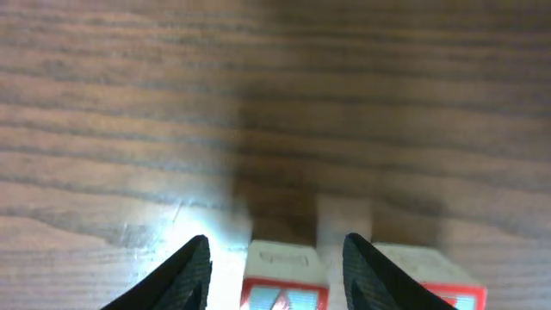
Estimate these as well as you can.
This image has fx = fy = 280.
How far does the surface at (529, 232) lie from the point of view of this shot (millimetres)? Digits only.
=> 123
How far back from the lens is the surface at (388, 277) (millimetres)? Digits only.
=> 66
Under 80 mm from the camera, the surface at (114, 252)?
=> no
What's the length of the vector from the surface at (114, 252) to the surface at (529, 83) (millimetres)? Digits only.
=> 194
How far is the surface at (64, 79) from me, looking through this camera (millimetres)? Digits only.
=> 116
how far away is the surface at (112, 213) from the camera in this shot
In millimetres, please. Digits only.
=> 121
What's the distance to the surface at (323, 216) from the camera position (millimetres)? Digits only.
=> 122
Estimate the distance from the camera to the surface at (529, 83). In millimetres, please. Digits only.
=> 118
